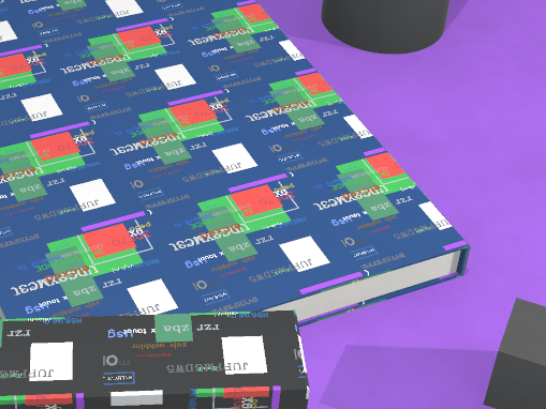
### what is distance of the book at 149,146 to the camera
(Unit: mm) Roughly is fine. Just the number.
500

### Say the depth of the cube at 539,363. (Unit: mm) Roughly is fine. Just the number.
410

### Pixel 235,244 is how far from the camera, in mm? Roughly is fine. Just the number.
459

### Estimate the camera's range to pixel 167,400. (Unit: mm) Roughly is fine. Just the number.
329

### From the viewpoint of this shot, is pixel 91,367 under 190 millimetres away? Return a boolean.
false

### Say how far pixel 311,180 is from the book at 149,146. (Unit: mm) Roughly is fine. Just the number.
67

### Find the distance between pixel 434,229 and the camera. (Unit: mm) Roughly is fine. Just the number.
473

### What is the Euclidean distance between the cube at 539,363 and pixel 277,404, in mm? Roughly is fine. Just the number.
114

